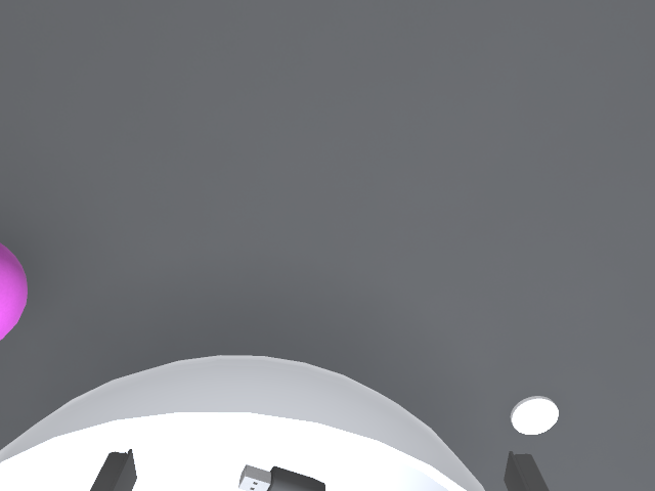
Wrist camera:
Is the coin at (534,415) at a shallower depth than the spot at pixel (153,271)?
No

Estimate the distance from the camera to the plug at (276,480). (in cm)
Approximately 22 cm

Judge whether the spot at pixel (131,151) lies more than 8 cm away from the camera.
Yes

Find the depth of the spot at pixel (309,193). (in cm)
Approximately 18 cm

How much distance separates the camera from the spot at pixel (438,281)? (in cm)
Approximately 20 cm

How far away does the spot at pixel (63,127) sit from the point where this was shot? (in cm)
Approximately 17 cm

